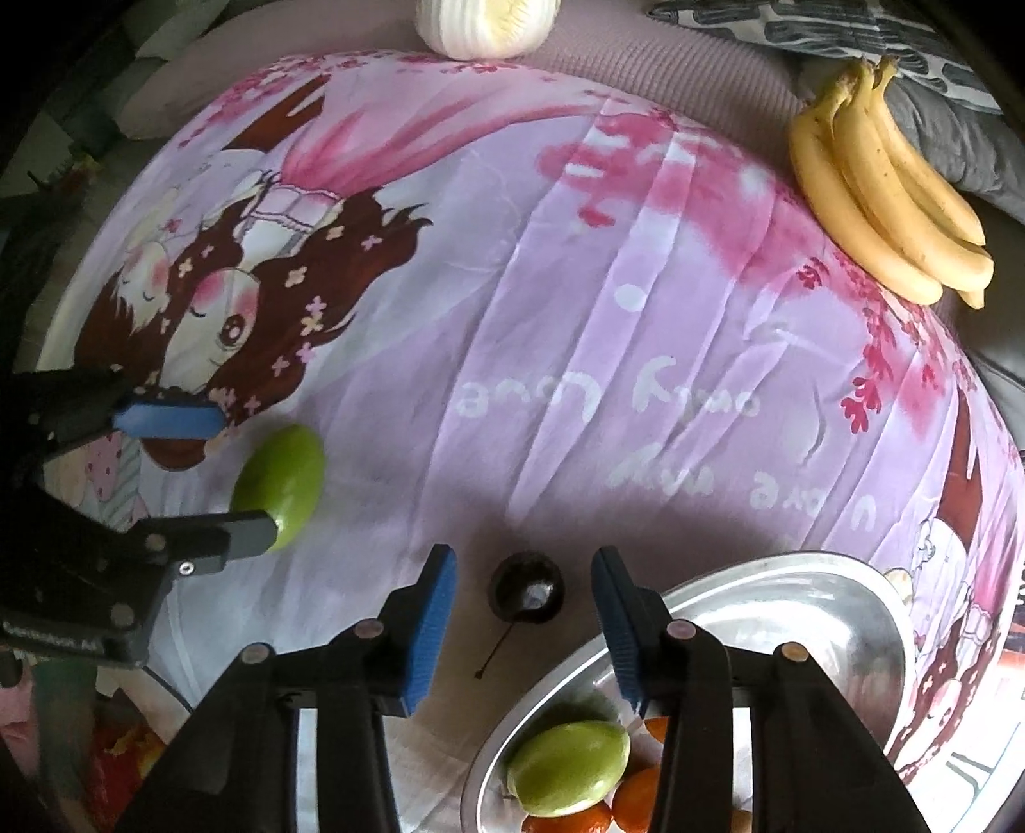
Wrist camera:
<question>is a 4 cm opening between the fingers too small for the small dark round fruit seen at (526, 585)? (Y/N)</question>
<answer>N.</answer>
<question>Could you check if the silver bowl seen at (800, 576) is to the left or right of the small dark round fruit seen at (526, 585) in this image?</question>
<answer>Right.</answer>
